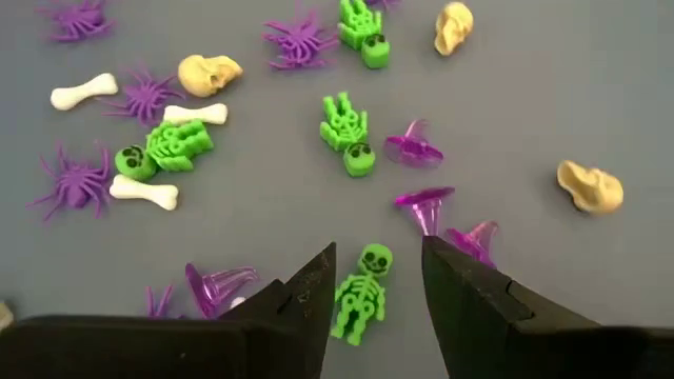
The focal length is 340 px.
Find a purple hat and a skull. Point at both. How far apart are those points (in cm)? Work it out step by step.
Purple hat: at (428, 205), depth ≈ 13.2 cm
Skull: at (590, 186), depth ≈ 13.0 cm
Gap in the image plane ≈ 6.2 cm
Depth gap = 13.2 - 13.0 = 0.2 cm
Distance = √(gap in the image plane² + depth gap²) = √(6.2² + 0.2²) = 6.2 cm
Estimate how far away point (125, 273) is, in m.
0.123
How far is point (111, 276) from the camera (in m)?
0.123
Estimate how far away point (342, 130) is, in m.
0.134
